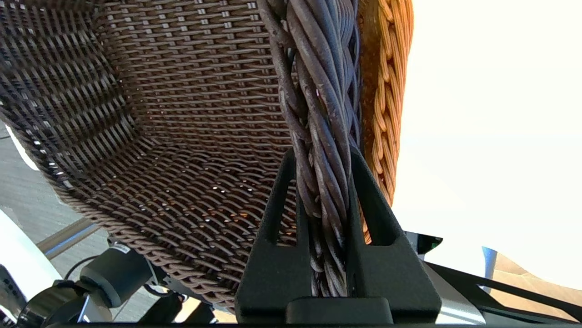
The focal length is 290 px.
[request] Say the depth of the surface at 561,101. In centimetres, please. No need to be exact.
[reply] 22
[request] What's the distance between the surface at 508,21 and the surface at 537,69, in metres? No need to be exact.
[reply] 0.04
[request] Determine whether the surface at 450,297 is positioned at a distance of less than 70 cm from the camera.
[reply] Yes.
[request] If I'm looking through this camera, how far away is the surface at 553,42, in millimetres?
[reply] 217
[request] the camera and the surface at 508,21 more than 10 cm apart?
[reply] Yes.
